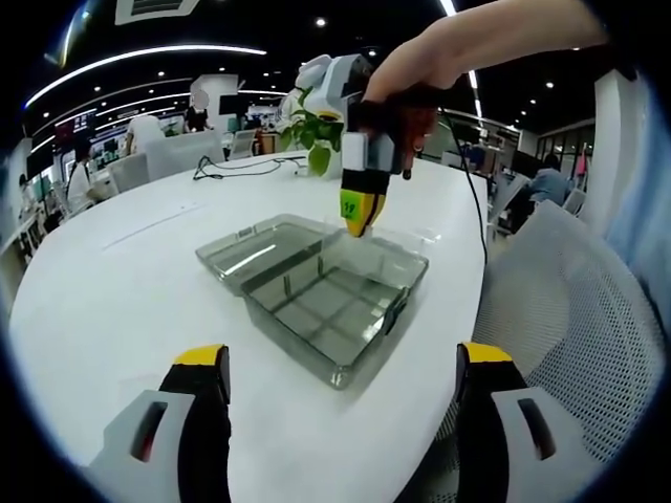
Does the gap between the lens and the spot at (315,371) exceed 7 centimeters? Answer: yes
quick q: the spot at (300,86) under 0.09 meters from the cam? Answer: no
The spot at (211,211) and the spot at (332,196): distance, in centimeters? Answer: about 29.4 centimeters
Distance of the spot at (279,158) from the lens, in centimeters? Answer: about 101.6 centimeters
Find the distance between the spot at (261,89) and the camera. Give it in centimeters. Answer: about 408.7 centimeters
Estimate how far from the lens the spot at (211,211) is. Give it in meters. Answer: about 0.421 meters
